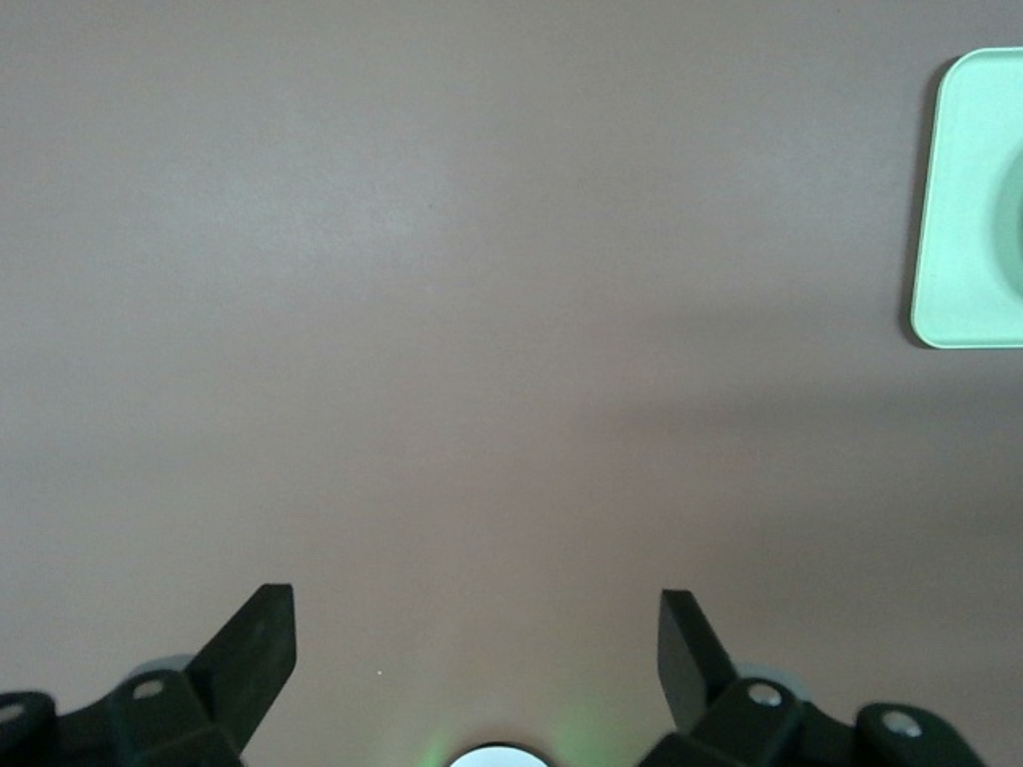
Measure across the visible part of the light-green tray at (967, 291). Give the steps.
Real size ≈ 26.2 cm
Edges: (967, 56), (967, 347)
Size in pixels = 347 - 56 = 291 px
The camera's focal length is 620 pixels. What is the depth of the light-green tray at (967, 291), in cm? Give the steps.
Depth = focal length · real size / size in pixels = 620 · 26.2 / 291 = 55.8 cm
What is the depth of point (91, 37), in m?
0.561
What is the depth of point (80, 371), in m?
0.623
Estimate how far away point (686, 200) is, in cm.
57.9
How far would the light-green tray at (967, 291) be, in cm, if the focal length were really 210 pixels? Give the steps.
Depth = focal length · real size / size in pixels = 210 · 26.2 / 291 = 18.9 cm
